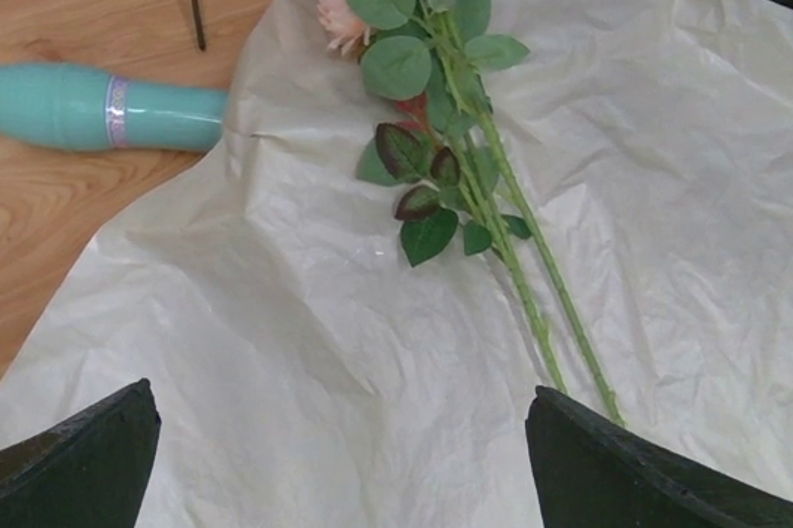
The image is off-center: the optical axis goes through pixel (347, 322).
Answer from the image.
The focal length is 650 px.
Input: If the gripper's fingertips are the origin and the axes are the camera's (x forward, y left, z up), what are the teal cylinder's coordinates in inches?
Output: (6.8, 5.5, 5.0)
